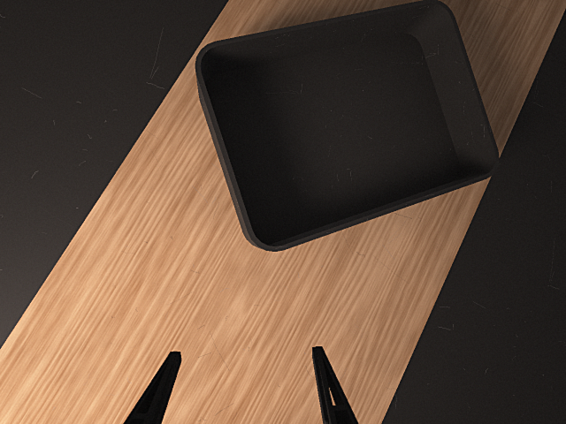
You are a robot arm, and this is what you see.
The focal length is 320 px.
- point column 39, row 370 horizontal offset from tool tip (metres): 0.15 left
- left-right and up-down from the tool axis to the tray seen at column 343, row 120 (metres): 0.07 right, 0.07 up
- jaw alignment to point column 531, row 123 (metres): 0.27 right, 0.06 up
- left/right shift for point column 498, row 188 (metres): 0.22 right
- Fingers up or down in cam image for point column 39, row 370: down
